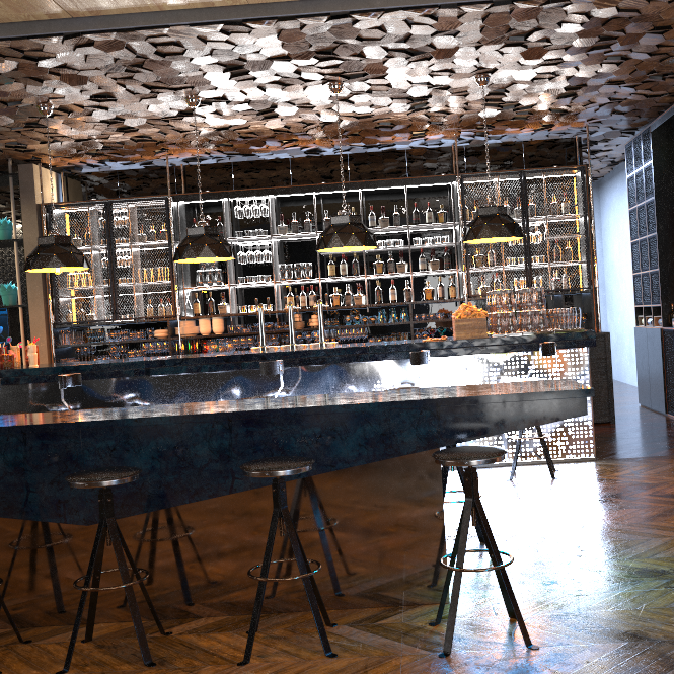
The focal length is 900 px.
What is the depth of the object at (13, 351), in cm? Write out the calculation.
Endpoints: (11, 337), (11, 368)
True size: about 29.9 cm
Size in pixels = 368 - 337 = 31 px
Distance from the camera = focal length * true size / size in pixels = 900 * 29.9 / 31 = 868.1 cm
